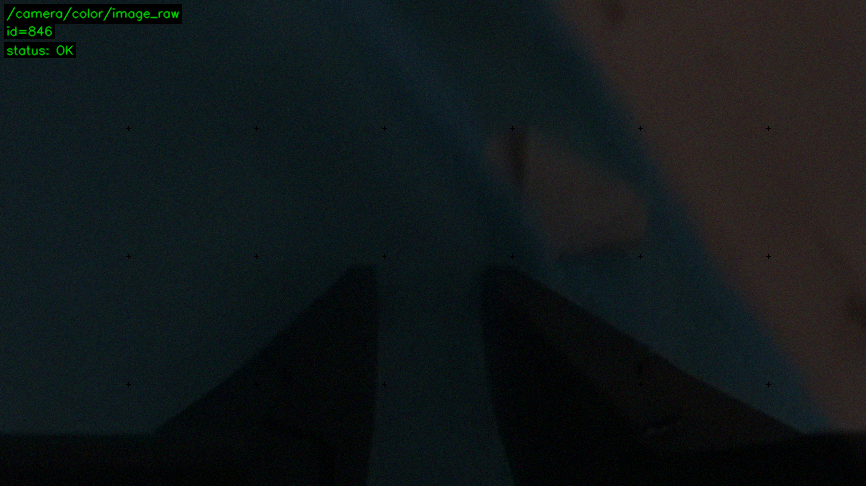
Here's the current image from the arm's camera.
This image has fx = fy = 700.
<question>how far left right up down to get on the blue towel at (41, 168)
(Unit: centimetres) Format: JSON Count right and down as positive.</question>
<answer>{"right_cm": -6.8, "down_cm": -1.2}</answer>
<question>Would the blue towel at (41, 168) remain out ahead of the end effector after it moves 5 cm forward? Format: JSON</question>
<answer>{"estimate": false}</answer>
